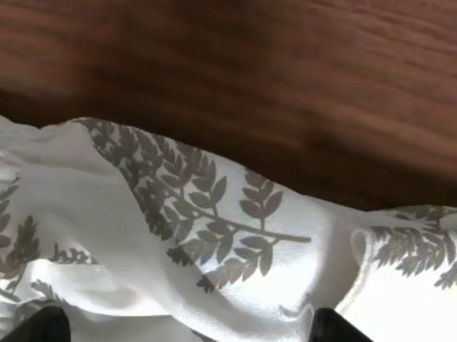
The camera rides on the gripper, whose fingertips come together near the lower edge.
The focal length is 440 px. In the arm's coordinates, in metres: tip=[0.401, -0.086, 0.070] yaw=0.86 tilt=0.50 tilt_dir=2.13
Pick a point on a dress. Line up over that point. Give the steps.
Dress: pixel (214, 228)
Where the gripper would land: (154, 278)
Offset right in the picture ≈ 0.020 m
Offset up in the picture ≈ 0.016 m
Picture right, in the arm's axes = (cos(yaw), sin(yaw)) = (cos(0.86), sin(0.86)) = (0.652, 0.758)
Picture up, in the arm's axes = (-sin(yaw), cos(yaw)) = (-0.758, 0.652)
Move = offset right * picture right + offset up * picture up = 0.020 * (0.652, 0.758) + 0.016 * (-0.758, 0.652) = (0.001, 0.026) m
Target = tip + move = (0.401, -0.086) + (0.001, 0.026) = (0.402, -0.060) m
Distance to move = sqrt(0.001^2 + 0.026^2) = 0.026 m
Lined up already (within 0.02 m)? 0.026 >= 0.02, so no
